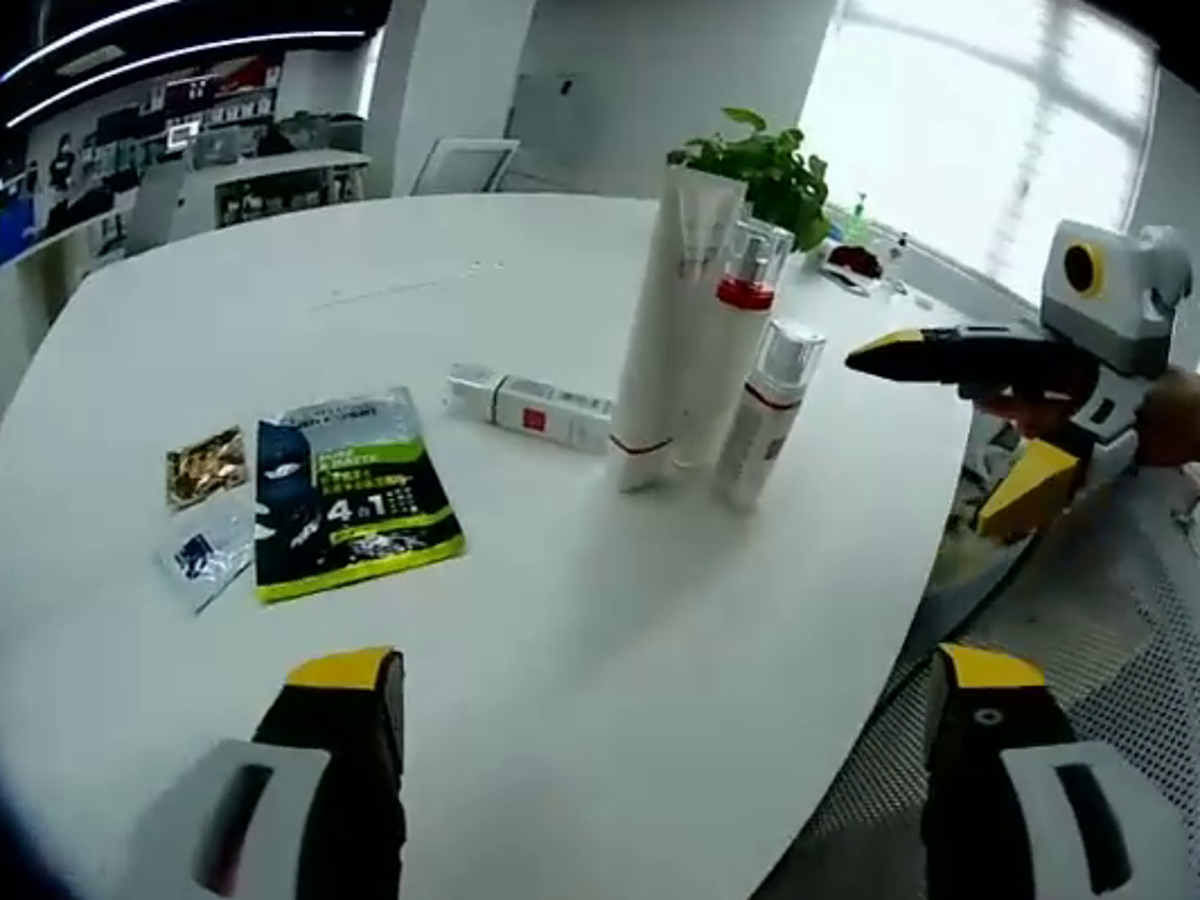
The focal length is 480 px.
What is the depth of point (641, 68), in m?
2.398
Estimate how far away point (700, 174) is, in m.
0.194
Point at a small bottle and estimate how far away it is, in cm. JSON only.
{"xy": [790, 350], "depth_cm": 24.6}
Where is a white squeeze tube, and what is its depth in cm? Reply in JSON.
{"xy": [700, 206], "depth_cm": 20.5}
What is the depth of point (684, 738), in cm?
17.6
